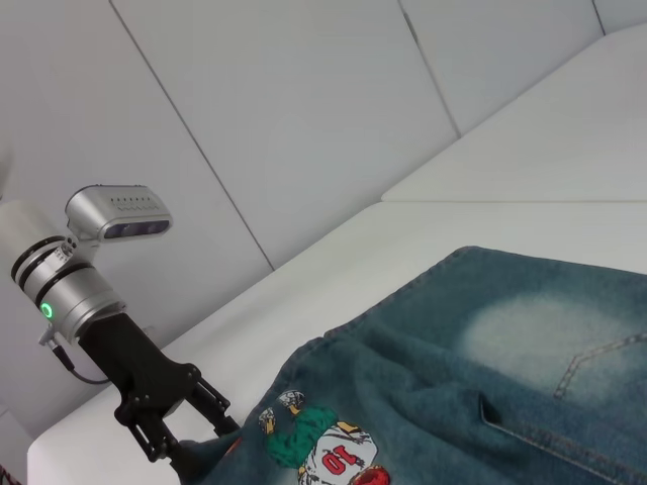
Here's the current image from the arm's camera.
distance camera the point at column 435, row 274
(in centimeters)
~61.3 centimeters

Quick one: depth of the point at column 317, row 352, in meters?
~0.563 meters

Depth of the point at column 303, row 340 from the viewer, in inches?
~25.3 inches

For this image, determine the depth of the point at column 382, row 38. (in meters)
~0.933 meters

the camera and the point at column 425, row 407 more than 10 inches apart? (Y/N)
Y

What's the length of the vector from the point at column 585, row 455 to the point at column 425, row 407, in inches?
~4.6 inches

